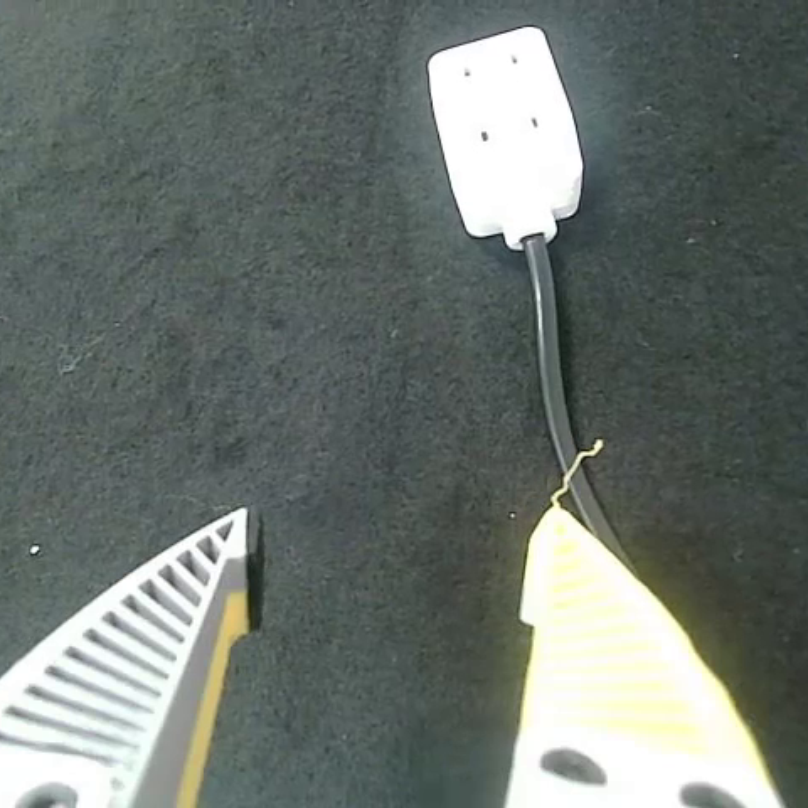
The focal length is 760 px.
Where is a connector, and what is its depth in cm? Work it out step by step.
Position in the image: (504, 116)
Edges: (446, 159), (574, 124)
Apparent size = sqrt((574 - 446)**2 + (159 - 124)**2) = 133 px
Actual size ~ 3.1 cm
Depth = focal length * actual size / apparent size = 760 * 3.1 / 133 = 17.7 cm
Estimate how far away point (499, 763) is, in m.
0.152
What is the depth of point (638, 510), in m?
0.164
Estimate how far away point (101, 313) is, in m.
0.222
